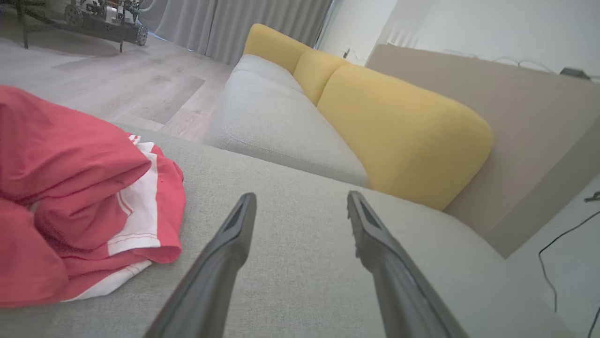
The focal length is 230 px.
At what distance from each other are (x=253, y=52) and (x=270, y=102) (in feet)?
6.66

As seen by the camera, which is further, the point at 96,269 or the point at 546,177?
the point at 546,177

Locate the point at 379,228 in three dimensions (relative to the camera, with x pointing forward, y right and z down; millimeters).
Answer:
(81, 28, 17)

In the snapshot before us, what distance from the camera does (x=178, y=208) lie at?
26.7 cm

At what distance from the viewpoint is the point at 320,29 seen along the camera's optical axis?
3.31 m

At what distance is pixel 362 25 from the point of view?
206.4cm

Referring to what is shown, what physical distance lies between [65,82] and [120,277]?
1.55 metres

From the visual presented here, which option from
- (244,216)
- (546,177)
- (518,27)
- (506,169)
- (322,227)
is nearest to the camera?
(244,216)

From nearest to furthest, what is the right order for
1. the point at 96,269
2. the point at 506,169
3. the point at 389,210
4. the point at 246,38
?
the point at 96,269 < the point at 389,210 < the point at 506,169 < the point at 246,38

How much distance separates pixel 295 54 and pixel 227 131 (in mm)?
2336

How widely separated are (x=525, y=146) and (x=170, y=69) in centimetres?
250.5

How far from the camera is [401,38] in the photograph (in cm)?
174.0

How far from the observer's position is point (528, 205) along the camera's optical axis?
70.2 centimetres

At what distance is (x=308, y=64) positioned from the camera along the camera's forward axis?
2.18 metres

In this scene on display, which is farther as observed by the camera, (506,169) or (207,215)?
(506,169)

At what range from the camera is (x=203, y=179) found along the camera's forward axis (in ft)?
1.18

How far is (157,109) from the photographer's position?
4.310ft

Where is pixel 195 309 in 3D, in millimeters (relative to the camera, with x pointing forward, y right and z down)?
(57, -27, 33)

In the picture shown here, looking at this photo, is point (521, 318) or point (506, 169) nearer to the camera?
point (521, 318)

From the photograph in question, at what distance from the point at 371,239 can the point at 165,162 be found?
11.77 inches

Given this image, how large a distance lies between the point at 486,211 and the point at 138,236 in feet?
3.19

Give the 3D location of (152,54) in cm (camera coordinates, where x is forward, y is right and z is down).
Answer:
(219.7, -146.0, -122.9)

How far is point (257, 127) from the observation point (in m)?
0.71
